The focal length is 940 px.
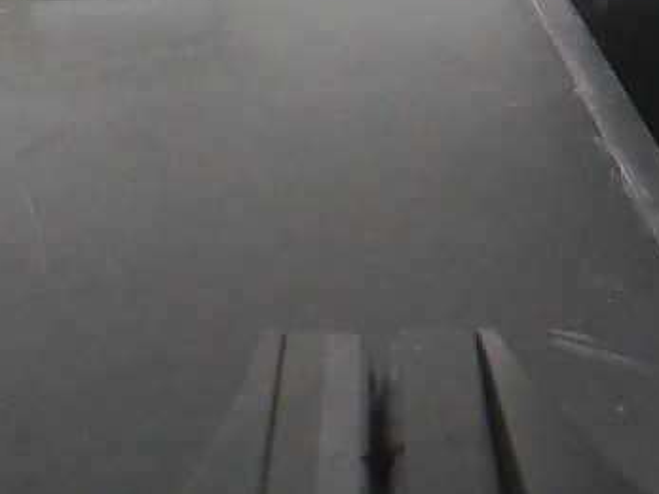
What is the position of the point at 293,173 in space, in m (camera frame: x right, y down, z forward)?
(-0.018, -0.036, 0.462)

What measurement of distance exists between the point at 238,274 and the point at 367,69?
208 mm

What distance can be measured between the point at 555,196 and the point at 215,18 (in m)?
0.303

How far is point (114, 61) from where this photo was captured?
1.906ft

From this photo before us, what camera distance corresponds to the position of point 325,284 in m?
0.389

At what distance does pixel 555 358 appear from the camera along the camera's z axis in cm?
34.4

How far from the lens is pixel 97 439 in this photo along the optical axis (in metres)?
0.325

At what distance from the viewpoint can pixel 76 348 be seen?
36.4 centimetres

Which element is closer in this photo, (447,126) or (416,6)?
(447,126)

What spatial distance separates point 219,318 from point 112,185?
0.121 m

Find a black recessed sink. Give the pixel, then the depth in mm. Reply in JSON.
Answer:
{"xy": [629, 143], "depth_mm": 475}

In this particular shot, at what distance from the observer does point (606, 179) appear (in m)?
0.445

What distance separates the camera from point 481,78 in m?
0.541

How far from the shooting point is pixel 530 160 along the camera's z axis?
46.3 centimetres

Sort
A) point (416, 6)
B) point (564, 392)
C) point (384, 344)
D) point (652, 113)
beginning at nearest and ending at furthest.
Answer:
point (564, 392), point (384, 344), point (416, 6), point (652, 113)

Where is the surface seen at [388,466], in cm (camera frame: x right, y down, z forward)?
(0.6, 2.1, 9.4)

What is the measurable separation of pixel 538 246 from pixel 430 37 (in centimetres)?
23.5

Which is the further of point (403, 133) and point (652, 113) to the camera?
point (652, 113)
